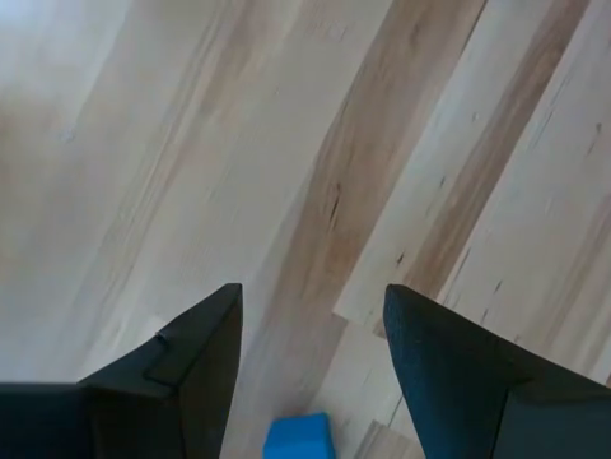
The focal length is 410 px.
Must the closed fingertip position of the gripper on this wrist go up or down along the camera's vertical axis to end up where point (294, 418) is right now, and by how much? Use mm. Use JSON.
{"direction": "down", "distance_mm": 77}

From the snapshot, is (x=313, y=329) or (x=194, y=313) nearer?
(x=194, y=313)

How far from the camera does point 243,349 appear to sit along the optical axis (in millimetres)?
220

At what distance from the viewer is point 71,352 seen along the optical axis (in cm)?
22.8

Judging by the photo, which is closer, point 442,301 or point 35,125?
point 442,301

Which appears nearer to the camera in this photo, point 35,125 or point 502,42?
point 502,42

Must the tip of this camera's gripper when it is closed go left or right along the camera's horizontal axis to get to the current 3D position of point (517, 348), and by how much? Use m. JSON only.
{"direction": "right", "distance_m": 0.033}

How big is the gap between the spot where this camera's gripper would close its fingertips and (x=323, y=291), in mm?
108

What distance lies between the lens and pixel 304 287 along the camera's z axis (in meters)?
0.218

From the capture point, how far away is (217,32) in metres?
0.225

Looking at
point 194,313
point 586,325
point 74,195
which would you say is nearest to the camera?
point 194,313

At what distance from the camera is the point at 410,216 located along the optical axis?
0.214 m

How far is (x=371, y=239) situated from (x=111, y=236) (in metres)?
0.144

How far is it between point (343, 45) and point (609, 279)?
17.6cm

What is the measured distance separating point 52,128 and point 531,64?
26.2 centimetres

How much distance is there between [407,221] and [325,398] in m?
0.102

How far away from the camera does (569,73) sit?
0.209 meters

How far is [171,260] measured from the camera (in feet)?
0.736

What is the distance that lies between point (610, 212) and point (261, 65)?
0.190 metres

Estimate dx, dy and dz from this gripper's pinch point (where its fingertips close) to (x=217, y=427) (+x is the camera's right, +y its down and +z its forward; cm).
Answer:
(-2.1, 1.8, -3.1)

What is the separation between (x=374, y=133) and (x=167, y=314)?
0.148 metres

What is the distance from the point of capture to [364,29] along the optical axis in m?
0.219

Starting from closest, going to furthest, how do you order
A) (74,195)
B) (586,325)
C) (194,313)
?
(194,313) < (586,325) < (74,195)

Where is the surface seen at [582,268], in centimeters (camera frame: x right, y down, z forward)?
(13.4, 1.9, 20.6)

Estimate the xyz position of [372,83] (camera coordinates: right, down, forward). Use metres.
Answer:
(0.035, -0.076, 0.218)

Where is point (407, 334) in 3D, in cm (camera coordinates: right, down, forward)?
(2.3, 2.3, 9.2)

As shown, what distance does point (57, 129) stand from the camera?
0.761 ft
